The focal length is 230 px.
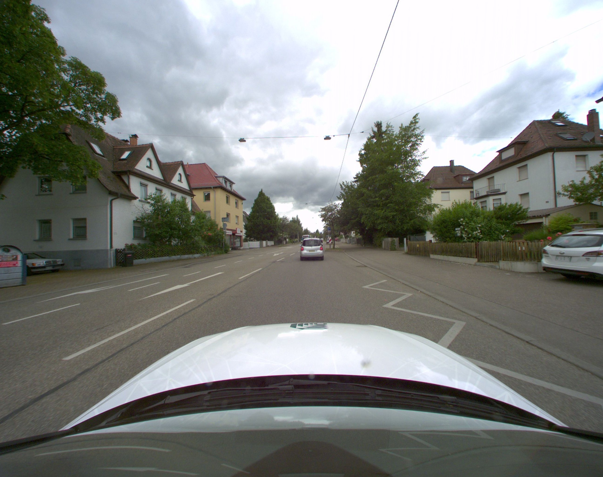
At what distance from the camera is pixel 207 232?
941 inches

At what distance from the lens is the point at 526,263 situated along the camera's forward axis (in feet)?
26.4

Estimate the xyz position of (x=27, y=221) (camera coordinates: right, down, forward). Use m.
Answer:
(-19.51, -1.10, 15.79)

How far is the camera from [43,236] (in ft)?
52.4

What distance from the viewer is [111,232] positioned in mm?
15459

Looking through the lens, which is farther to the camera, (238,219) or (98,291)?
(238,219)

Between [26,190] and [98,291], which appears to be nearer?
[98,291]

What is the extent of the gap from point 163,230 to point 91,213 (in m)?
4.33

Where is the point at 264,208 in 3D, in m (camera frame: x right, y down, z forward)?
(-8.72, -6.10, 47.86)

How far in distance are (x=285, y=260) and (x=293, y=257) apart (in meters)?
3.64

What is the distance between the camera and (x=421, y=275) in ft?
27.8

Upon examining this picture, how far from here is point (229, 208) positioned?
118ft

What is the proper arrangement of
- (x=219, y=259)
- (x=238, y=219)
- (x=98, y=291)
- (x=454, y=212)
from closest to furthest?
(x=98, y=291) → (x=454, y=212) → (x=219, y=259) → (x=238, y=219)

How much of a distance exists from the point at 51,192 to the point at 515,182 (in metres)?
40.7

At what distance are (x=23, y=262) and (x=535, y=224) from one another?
2806 cm

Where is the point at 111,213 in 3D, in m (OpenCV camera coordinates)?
(-13.39, -1.58, 15.54)

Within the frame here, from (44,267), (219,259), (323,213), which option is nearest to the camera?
(44,267)

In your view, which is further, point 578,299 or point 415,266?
point 415,266

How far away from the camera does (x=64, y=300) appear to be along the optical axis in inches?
275

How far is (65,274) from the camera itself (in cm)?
1356

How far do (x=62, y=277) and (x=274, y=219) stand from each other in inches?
1545

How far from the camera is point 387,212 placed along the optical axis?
22503 millimetres

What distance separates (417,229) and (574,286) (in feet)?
65.8
